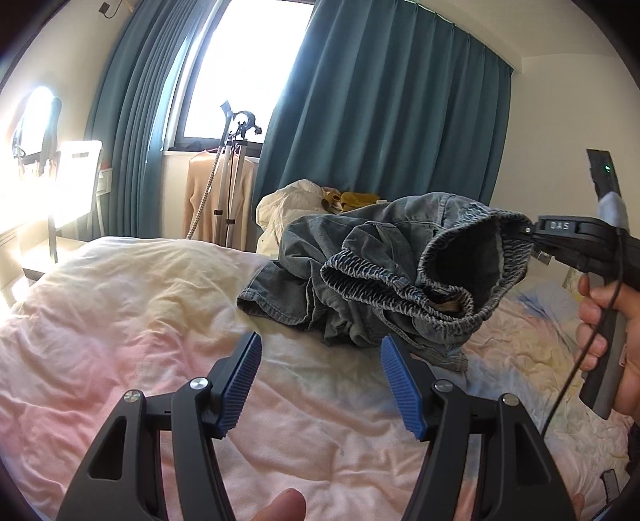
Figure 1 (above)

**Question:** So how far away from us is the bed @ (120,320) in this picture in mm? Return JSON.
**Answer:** {"answer_mm": 257}

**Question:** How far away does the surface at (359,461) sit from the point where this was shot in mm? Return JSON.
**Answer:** {"answer_mm": 203}

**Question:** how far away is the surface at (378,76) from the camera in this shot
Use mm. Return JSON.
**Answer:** {"answer_mm": 1094}

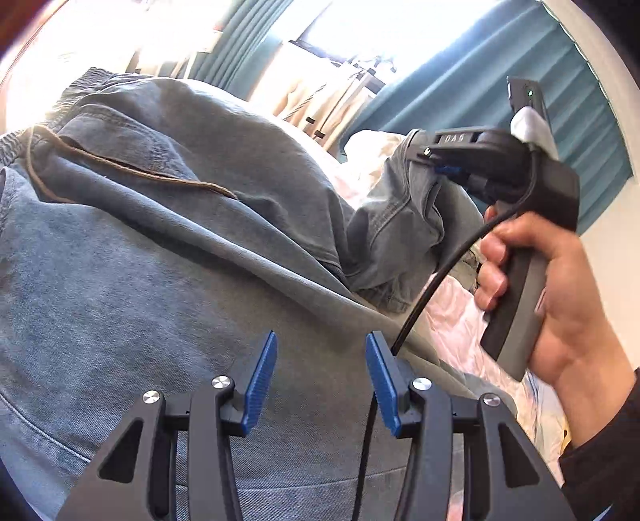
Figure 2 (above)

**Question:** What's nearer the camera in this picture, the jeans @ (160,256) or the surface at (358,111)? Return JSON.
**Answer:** {"answer": "jeans @ (160,256)"}

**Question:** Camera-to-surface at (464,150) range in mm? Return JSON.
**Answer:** {"answer_mm": 126}

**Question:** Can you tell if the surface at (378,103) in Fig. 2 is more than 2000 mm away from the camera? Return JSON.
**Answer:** {"answer": false}

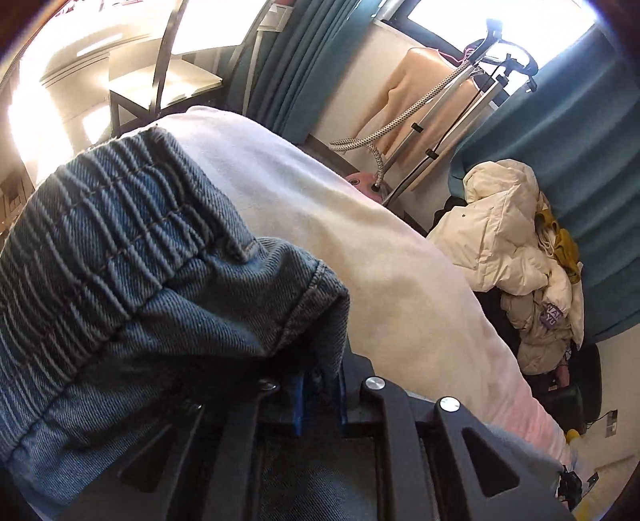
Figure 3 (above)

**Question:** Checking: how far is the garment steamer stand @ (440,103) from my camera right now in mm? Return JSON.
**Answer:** {"answer_mm": 646}

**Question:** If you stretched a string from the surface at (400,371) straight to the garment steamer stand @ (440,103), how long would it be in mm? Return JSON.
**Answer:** {"answer_mm": 920}

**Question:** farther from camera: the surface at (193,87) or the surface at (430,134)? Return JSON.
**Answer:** {"answer": "surface at (430,134)"}

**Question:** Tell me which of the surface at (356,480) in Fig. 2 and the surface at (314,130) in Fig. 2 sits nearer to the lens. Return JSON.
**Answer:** {"answer": "surface at (356,480) in Fig. 2"}

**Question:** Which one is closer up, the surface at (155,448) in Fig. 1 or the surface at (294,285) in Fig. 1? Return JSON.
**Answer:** {"answer": "surface at (155,448) in Fig. 1"}

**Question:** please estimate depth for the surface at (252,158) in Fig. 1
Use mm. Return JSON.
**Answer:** {"answer_mm": 1300}

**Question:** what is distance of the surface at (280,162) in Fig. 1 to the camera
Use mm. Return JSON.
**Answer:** {"answer_mm": 1279}

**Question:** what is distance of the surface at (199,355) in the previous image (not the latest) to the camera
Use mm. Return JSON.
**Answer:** {"answer_mm": 120}

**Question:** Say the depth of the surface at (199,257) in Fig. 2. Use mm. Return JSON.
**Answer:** {"answer_mm": 145}

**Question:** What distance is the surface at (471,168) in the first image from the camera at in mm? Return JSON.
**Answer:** {"answer_mm": 1461}

